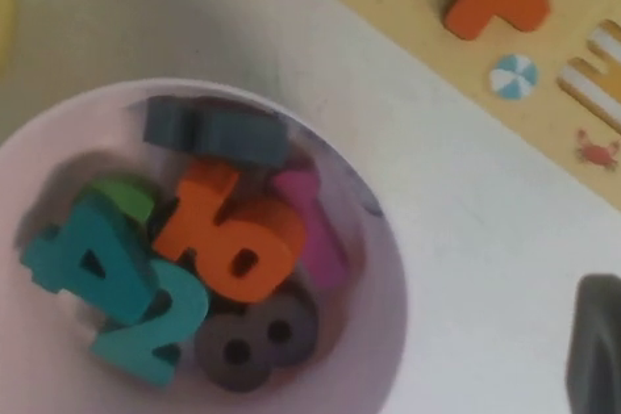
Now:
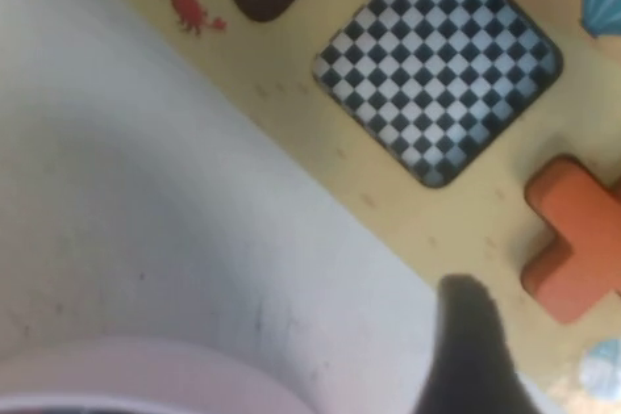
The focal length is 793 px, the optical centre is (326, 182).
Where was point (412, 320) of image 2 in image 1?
[376, 63]
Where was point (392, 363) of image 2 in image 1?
[367, 95]
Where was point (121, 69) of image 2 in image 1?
out of view
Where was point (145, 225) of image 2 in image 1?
[196, 18]
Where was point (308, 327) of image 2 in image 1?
[309, 76]
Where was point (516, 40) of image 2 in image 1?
out of view
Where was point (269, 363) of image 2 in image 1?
[287, 104]
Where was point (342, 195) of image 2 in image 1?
out of view
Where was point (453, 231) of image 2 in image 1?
out of view
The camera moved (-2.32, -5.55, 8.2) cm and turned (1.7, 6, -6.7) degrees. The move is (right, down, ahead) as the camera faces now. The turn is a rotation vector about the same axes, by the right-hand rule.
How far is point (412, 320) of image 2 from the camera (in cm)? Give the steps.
In image 1: (376, 63)
Lens distortion: small
Corrected for the turn = (376, 63) rotated by (-1.7, -6, 6.7) degrees = (305, 89)
Disparity in y = 89 - 320 = -231 px
Pixels from centre = 89 - 182 = -93 px
Depth = (focal length · move down - pixels from centre · move ahead) / disparity = (793 · (-5.55) - (-93) · 8.2) / (-231) = (-4401.15 - (-762.6)) / (-231) = -3638.55 / (-231) = 15.8 cm
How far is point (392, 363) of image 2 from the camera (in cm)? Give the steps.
In image 1: (367, 95)
Lens distortion: small
Corrected for the turn = (367, 95) rotated by (-1.7, -6, 6.7) degrees = (293, 119)
Disparity in y = 119 - 363 = -244 px
Pixels from centre = 119 - 182 = -63 px
Depth = (focal length · move down - pixels from centre · move ahead) / disparity = (793 · (-5.55) - (-63) · 8.2) / (-244) = (-4401.15 - (-516.6)) / (-244) = -3884.55 / (-244) = 15.9 cm
